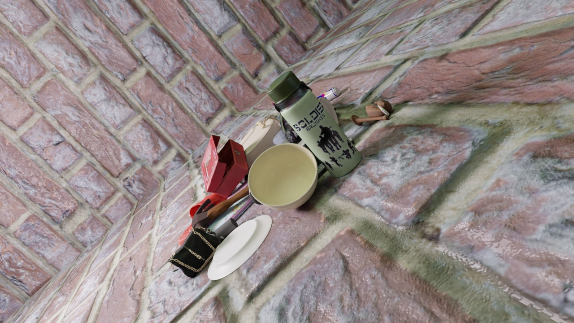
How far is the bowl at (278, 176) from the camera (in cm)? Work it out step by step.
Opposite edges: (247, 176), (317, 176)
True size parallel to the image plane ≈ 14.9 cm
Size in pixels = 317 - 247 = 70 px
Focal length ≈ 410 px
Distance from the camera = focal length * true size / size in pixels = 410 * 14.9 / 70 = 87.3 cm
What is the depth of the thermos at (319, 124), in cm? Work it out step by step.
Opposite edges: (276, 78), (353, 168)
True size parallel to the image plane ≈ 24.0 cm
Size in pixels = sqrt((353 - 276)^2 + (168 - 78)^2) = 118 px
Distance from the camera = focal length * true size / size in pixels = 410 * 24.0 / 118 = 83.4 cm
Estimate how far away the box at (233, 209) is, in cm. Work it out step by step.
Opposite edges: (211, 230), (250, 198)
True size parallel to the image plane ≈ 14.3 cm
Size in pixels = sqrt((250 - 211)^2 + (230 - 198)^2) = 50 px
Distance from the camera = focal length * true size / size in pixels = 410 * 14.3 / 50 = 117.3 cm
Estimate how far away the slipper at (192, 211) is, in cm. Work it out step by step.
Opposite edges: (223, 196), (177, 243)
True size parallel to the image plane ≈ 20.6 cm
Size in pixels = sqrt((223 - 177)^2 + (243 - 196)^2) = 66 px
Distance from the camera = focal length * true size / size in pixels = 410 * 20.6 / 66 = 128.0 cm
